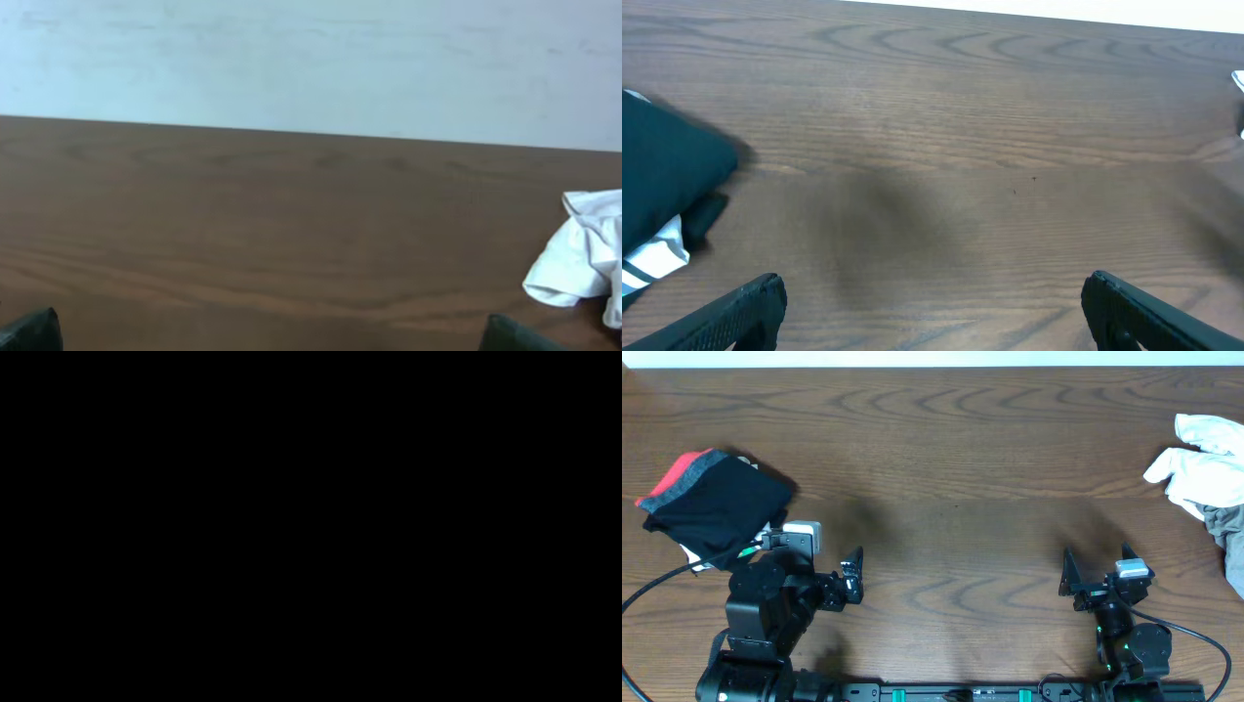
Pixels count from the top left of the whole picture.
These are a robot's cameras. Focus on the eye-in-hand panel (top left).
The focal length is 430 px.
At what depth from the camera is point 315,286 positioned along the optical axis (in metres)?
0.345

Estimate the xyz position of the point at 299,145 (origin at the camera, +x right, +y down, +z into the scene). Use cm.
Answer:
(-1.7, -4.0, 57.9)

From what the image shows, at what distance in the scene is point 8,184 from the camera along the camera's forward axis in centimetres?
44.6

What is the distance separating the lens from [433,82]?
1.895 ft

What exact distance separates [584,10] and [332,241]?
41.7 centimetres

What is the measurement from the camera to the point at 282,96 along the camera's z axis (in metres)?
0.592

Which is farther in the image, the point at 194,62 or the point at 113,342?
the point at 194,62

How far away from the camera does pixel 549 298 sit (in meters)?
0.350

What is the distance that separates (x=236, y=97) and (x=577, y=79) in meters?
0.440

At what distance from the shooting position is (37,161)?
49.5 cm

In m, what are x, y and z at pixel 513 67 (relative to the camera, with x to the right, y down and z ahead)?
(0.254, -0.136, 0.567)

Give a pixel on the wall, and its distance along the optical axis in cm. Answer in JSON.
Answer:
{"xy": [274, 34], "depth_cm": 55.7}

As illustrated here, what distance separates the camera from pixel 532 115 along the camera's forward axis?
0.593 m

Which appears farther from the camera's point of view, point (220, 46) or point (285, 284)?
point (220, 46)

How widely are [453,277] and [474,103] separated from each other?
0.301m

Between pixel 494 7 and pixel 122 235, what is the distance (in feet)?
1.624

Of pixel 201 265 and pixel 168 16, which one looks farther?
pixel 168 16

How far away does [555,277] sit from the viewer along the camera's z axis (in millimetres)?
350
